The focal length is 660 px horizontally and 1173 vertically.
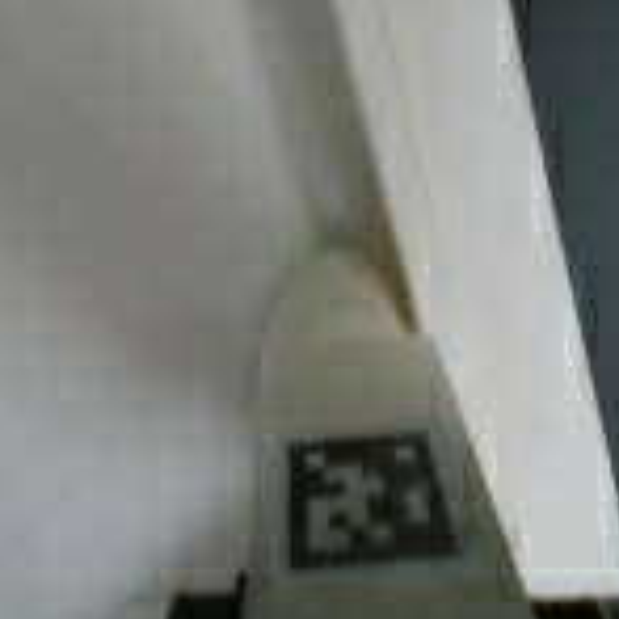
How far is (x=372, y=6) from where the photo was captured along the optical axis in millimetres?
111

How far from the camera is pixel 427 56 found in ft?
0.371

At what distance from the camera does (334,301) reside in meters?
0.128

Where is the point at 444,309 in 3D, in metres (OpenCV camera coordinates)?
(0.025, 0.000, 0.122)

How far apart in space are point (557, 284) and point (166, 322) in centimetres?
8.0

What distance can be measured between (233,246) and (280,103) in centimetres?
2.0

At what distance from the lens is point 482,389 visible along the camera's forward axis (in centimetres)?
12.6

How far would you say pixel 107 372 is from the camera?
0.476 feet

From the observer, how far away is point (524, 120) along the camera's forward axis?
0.382 ft

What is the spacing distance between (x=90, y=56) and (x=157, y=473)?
52 mm

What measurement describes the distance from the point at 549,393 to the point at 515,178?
0.026m

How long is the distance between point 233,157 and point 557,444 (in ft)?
0.240

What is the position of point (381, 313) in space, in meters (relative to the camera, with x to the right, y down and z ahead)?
(0.014, 0.000, 0.129)

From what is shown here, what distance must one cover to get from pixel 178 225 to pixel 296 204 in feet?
0.082

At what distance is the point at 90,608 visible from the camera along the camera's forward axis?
15.5cm

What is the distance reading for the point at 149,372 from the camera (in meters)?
0.146

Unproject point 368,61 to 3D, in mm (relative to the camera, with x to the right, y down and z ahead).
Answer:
(10, -24, 112)

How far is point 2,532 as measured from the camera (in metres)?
0.149
